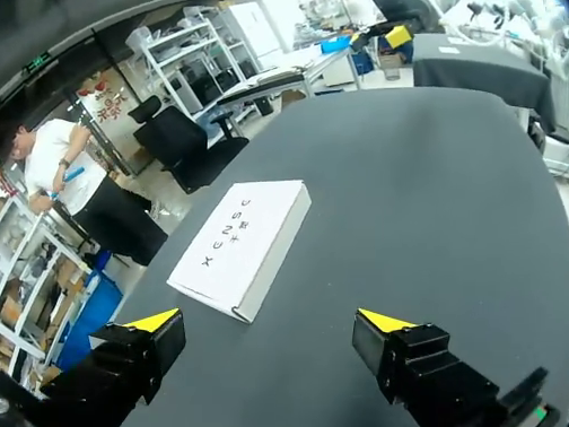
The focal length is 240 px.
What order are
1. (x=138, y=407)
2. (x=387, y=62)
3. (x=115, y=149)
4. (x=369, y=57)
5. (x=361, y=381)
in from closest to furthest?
(x=361, y=381)
(x=138, y=407)
(x=115, y=149)
(x=387, y=62)
(x=369, y=57)

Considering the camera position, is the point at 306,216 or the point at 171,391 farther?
the point at 306,216

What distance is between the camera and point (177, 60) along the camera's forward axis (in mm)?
2345

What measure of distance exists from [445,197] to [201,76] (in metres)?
3.10

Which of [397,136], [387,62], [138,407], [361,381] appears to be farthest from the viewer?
[387,62]

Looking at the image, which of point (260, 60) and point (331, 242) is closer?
point (331, 242)

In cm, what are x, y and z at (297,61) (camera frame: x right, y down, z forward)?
(10.1, -99.5, 132.5)

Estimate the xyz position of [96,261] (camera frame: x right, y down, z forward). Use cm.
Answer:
(-186.0, 44.3, 178.3)

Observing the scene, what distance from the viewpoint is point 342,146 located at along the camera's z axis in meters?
0.45

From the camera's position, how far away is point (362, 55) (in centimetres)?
306.5

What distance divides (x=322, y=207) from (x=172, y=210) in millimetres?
2297

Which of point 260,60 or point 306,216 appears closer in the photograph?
point 306,216

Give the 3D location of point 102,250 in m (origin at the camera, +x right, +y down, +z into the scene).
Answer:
(-1.834, 0.337, 1.864)

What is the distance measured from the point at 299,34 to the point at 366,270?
4.72 metres

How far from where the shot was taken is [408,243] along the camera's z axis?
0.25 m

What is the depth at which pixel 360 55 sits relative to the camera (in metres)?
3.05

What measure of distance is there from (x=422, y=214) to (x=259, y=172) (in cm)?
34.1

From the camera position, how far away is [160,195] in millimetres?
2687

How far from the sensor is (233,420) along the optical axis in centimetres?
17.4

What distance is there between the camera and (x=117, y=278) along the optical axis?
6.184 ft

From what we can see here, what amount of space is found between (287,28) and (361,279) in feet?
15.66

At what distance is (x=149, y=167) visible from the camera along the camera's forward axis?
10.325 ft

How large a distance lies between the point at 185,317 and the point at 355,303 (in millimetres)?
237
